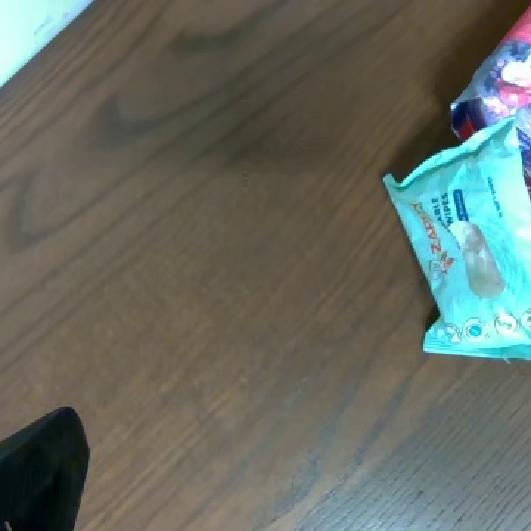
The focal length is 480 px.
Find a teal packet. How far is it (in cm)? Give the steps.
Position in the image: (459, 199)
Edge pixels: (439, 153), (513, 357)
Apparent size = √((513 − 439)² + (357 − 153)²) = 217 px
Physical size ≈ 11.6 cm
Depth = focal length × physical size / apparent size = 480 × 11.6 / 217 = 25.7 cm
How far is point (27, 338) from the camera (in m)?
0.31
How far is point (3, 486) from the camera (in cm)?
7.2
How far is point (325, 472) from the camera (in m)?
0.28
